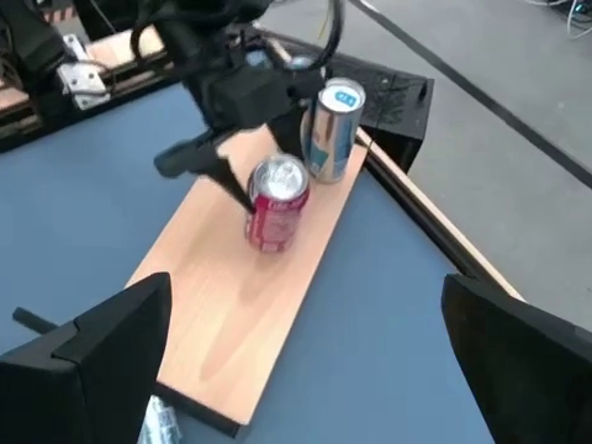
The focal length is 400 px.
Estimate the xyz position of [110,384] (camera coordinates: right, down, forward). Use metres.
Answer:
(-0.034, 0.030, 0.070)

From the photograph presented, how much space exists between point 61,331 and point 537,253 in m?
1.650

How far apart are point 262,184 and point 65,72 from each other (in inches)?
17.45

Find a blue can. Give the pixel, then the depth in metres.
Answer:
(333, 130), 0.470 metres

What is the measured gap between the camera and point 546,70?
6.643 feet

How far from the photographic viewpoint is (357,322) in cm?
50.7

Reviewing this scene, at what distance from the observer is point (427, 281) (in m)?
0.546

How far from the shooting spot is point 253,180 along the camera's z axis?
0.409m

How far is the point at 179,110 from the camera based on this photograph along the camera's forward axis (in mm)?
671

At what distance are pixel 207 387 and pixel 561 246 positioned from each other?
149.3cm

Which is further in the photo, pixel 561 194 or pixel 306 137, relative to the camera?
pixel 561 194

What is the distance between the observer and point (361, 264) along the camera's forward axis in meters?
0.551

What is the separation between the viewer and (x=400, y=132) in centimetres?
102.0

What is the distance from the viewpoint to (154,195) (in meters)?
0.579

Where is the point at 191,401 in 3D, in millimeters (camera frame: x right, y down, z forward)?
(-109, 188, 408)

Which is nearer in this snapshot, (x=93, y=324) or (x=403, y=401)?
(x=93, y=324)

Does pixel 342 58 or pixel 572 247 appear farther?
pixel 572 247

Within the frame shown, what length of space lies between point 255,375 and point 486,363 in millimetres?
367
